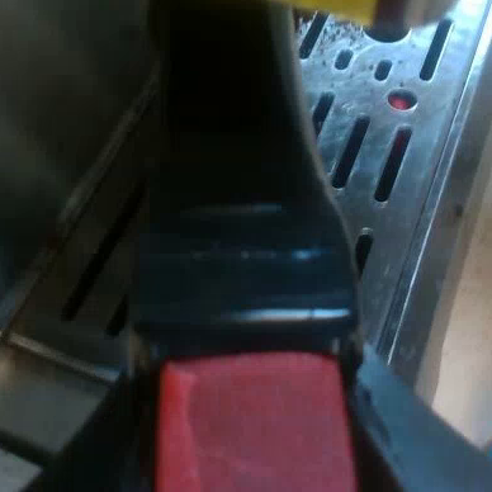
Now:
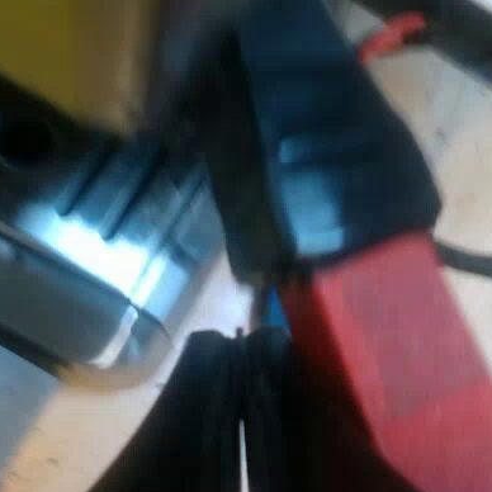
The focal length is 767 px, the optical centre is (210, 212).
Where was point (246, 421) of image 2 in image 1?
on the gripper
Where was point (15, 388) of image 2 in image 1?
out of view
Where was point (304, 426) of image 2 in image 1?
on the gripper
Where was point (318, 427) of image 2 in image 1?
on the gripper
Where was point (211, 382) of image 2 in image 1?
on the gripper
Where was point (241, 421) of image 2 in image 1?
on the gripper
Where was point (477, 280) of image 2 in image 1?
out of view
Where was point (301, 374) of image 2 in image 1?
on the gripper
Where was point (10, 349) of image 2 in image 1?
out of view
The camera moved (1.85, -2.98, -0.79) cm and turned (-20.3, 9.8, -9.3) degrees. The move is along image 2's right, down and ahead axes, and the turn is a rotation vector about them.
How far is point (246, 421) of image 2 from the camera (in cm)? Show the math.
Same point in image 1: it moves with the camera, so can't triangulate
Depth by eye: about 10.0 cm
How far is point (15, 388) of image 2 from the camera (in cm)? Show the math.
Same point in image 1: out of view, so can't triangulate
Depth by eye: about 23.0 cm
